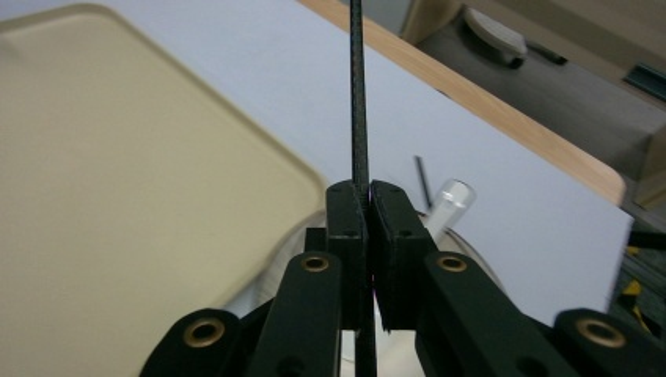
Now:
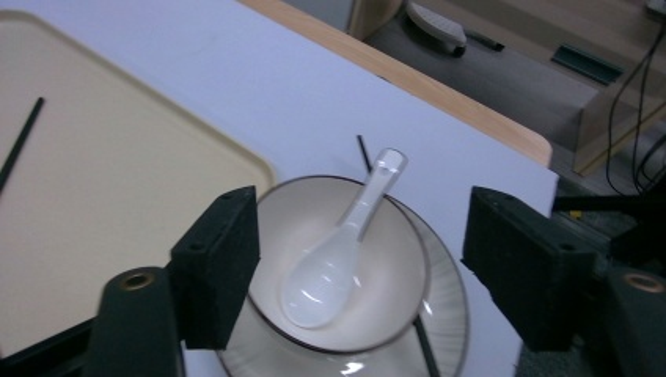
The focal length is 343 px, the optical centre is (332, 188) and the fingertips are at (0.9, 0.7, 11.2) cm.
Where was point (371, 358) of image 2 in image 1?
out of view
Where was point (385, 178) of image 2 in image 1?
[449, 211]
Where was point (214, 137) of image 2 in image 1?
[270, 145]
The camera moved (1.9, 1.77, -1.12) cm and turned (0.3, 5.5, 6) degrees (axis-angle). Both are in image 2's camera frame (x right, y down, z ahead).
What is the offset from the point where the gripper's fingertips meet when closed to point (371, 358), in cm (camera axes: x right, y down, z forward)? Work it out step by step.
Same point in image 1: out of view, so can't triangulate
Depth ≈ 22.7 cm
Right of the camera ≈ 2.6 cm
Down from the camera ≈ 11.4 cm
Offset = (right, down, depth) − fingertips = (2.6, 11.4, 22.7) − (0.9, 0.7, 11.2) = (1.7, 10.7, 11.5) cm
Between the fingers? no
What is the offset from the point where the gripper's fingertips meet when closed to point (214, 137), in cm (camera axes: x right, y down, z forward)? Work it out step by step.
Same point in image 1: (270, 145)
Lens distortion: small
Corrected for the turn = (270, 145) rotated by (-0.3, -5.5, -6) degrees = (231, 154)
Disparity in x = 231 − 214 = 17 px
Pixels from centre = 231 − 332 = -101 px
Depth = (focal length × move right − pixels from centre × move ahead) / disparity = (343 × 1.9 − (-101) × (-1.12)) / 17 = (651.7 − 113.12) / 17 = 538.58 / 17 = 31.7 cm
Right of the camera = (x − centre x) × depth / focal length = (214 − 332) × 31.7 / 343 = -10.9 cm
Down from the camera = (y − centre y) × depth / focal length = (137 − 188) × 31.7 / 343 = -4.7 cm
Offset = (right, down, depth) − fingertips = (-10.9, -4.7, 31.7) − (0.9, 0.7, 11.2) = (-11.8, -5.4, 20.5) cm
Between the fingers? no
